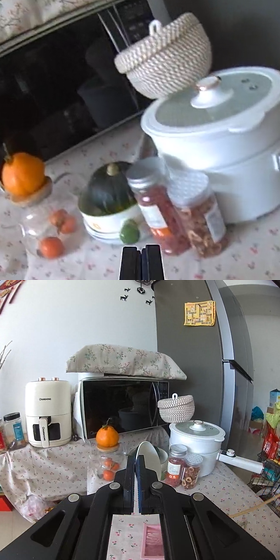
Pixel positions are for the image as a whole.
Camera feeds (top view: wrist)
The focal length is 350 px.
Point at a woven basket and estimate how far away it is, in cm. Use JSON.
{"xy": [167, 56], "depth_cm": 54.6}
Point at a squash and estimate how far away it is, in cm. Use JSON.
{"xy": [111, 207], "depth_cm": 57.8}
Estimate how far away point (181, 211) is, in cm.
46.9
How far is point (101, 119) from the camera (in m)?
0.75
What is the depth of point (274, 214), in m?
0.52
